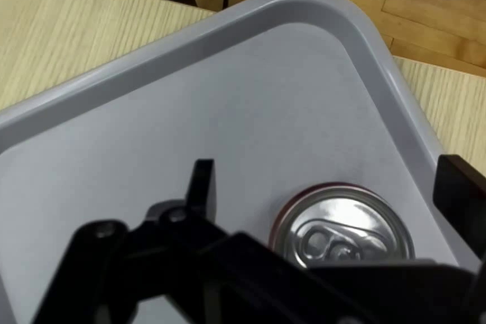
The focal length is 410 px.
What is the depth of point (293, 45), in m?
0.284
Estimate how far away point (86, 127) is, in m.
0.279
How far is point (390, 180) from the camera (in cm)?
26.8
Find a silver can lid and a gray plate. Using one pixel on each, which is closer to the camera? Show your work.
Silver can lid: at (338, 225), depth ≈ 23.3 cm
Gray plate: at (268, 91), depth ≈ 28.0 cm
Compare the depths: 23.3 < 28.0
Closer: silver can lid
